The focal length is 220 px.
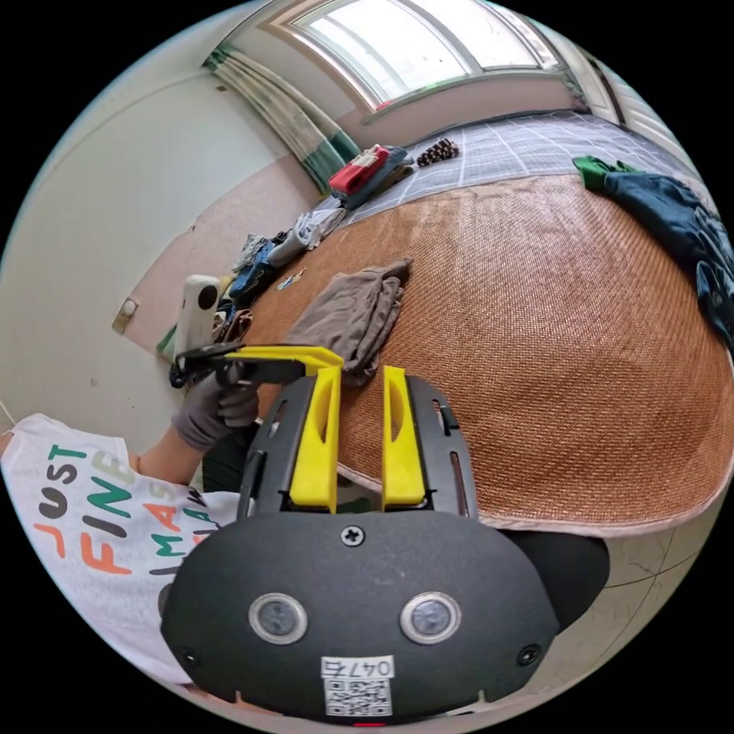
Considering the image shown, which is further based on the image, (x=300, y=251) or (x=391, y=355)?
(x=300, y=251)

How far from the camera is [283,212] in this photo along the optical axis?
1776 millimetres

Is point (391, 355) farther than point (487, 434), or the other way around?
point (391, 355)

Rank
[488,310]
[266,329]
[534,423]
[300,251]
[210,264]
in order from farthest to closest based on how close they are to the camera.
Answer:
[210,264] > [300,251] > [266,329] > [488,310] > [534,423]

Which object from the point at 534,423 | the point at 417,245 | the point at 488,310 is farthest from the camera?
the point at 417,245

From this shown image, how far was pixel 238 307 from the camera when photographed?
1.132 metres

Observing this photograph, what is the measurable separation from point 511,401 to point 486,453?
0.228 ft

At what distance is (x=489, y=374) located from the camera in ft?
0.822

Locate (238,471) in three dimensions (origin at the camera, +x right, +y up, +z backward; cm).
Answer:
(-45.1, -33.0, -62.0)

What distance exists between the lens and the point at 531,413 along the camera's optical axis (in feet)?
0.675

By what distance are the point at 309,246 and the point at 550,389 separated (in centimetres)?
113.5

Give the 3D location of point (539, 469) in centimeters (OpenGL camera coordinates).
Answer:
(18.1, -10.1, -17.5)

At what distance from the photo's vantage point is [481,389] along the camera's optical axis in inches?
9.79

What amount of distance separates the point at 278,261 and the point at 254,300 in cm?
25.8

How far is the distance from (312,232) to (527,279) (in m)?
1.035

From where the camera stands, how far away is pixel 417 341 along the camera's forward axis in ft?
1.098

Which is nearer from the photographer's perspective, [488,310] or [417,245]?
[488,310]

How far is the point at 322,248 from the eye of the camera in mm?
866

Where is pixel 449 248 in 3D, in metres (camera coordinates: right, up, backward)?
(0.174, 0.278, -0.408)

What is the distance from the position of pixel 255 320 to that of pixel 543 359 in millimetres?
994

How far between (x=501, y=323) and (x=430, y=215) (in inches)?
18.57

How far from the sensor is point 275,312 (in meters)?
0.759

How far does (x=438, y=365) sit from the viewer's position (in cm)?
29.5
